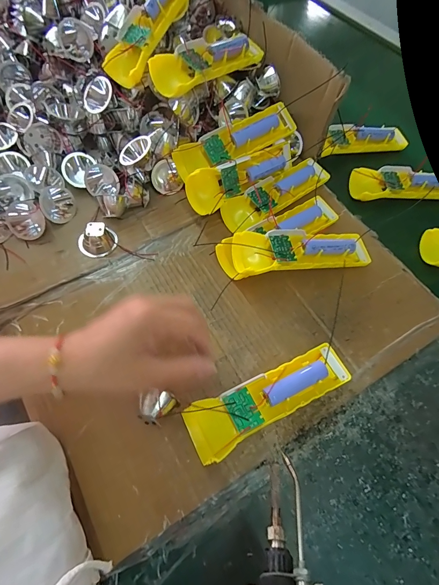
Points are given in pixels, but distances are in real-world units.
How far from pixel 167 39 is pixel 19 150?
227 mm

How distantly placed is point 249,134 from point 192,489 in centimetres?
38.1

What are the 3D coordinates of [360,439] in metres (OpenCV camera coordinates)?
(0.133, 0.138, 0.302)

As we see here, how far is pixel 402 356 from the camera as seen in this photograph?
1.070 ft

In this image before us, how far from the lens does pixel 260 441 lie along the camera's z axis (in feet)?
0.981

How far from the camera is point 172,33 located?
38.7 cm

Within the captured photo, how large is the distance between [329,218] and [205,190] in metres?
0.154

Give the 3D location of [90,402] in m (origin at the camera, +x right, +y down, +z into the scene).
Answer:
(-0.126, 0.107, 0.313)

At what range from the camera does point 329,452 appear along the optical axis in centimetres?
29.9

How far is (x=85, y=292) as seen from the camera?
363mm

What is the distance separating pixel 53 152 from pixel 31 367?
0.977ft

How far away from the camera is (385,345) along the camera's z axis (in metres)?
0.332

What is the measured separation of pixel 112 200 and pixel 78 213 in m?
0.055

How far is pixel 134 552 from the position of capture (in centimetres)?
26.4

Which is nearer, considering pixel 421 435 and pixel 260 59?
pixel 421 435

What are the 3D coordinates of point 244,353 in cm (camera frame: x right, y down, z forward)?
(2.7, 6.4, 33.7)

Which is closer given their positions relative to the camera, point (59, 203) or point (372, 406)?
point (372, 406)

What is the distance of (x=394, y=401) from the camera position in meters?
0.315

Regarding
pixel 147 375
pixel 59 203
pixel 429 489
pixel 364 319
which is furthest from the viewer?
pixel 59 203

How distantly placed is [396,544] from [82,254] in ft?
1.348

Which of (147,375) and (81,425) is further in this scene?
(81,425)

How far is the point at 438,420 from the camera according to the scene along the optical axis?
305 mm

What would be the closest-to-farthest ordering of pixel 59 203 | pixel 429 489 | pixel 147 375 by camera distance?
1. pixel 147 375
2. pixel 429 489
3. pixel 59 203
